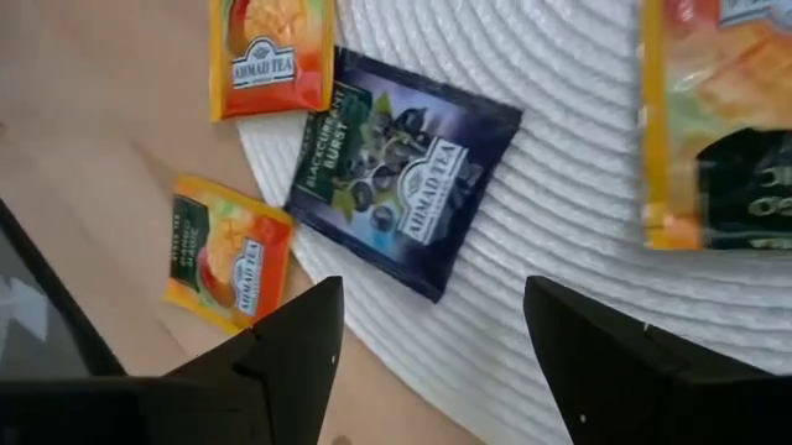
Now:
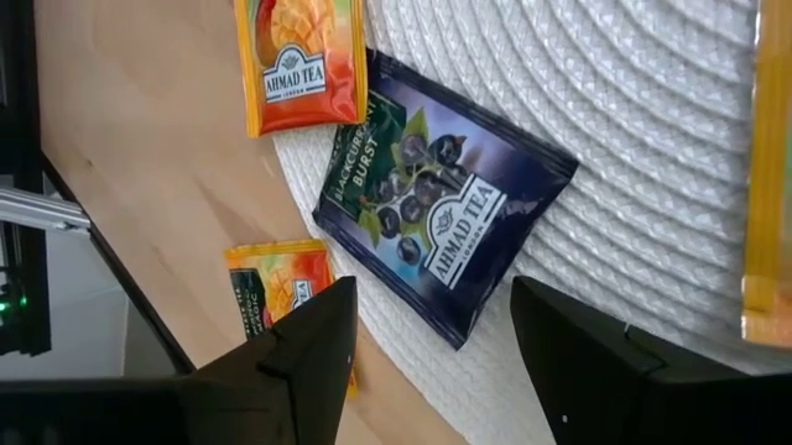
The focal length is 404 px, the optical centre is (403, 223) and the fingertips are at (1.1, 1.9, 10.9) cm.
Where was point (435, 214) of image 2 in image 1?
[405, 179]
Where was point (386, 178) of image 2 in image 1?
[357, 156]
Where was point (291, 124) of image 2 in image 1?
[257, 110]
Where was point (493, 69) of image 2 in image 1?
[446, 53]
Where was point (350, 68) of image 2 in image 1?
[318, 61]
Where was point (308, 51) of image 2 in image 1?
[279, 44]
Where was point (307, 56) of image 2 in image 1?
[278, 48]
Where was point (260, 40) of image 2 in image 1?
[232, 31]
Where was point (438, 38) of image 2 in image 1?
[400, 29]
